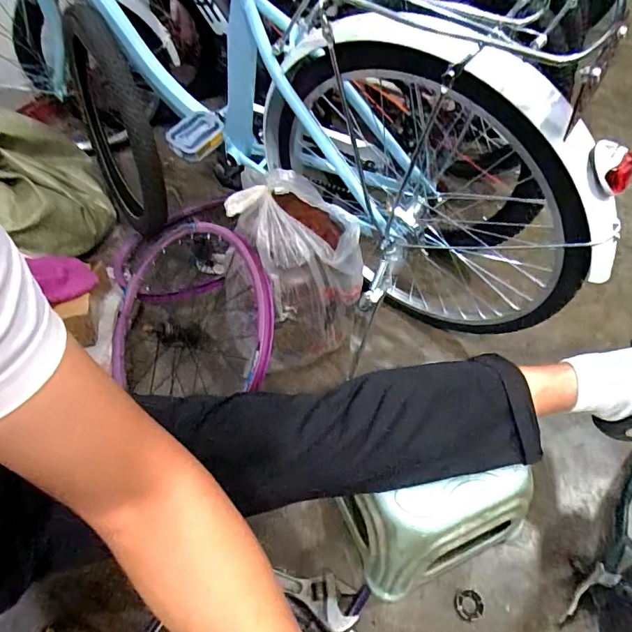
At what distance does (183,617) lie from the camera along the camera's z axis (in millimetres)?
310

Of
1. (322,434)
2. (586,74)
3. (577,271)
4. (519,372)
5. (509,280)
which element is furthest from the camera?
(509,280)

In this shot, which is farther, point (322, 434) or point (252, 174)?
point (252, 174)

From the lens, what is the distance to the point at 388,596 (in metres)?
0.68

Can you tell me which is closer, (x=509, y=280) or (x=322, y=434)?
(x=322, y=434)

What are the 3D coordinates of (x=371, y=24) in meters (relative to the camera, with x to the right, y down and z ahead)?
(0.065, -0.343, 0.528)

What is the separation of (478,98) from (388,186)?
1.031 ft

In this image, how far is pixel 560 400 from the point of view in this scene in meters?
0.59

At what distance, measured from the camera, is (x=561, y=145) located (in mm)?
484

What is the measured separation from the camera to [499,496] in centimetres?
56.8

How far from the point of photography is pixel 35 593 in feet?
2.24

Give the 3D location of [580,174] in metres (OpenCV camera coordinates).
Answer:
(0.299, -0.159, 0.507)

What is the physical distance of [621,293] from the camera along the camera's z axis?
988 mm

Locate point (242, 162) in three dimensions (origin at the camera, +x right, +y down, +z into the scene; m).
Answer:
(-0.156, -0.325, 0.950)

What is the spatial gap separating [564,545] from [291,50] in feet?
2.93

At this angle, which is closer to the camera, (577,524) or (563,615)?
(563,615)

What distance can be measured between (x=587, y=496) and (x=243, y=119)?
0.94 meters

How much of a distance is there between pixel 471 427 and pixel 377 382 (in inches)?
5.21

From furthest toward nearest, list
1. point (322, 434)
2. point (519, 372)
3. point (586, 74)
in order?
point (519, 372) > point (322, 434) > point (586, 74)

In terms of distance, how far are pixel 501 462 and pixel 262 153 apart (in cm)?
74.4

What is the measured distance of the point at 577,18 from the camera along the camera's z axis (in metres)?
0.49

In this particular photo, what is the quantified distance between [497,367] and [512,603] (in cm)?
38.2

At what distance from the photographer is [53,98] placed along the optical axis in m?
1.18
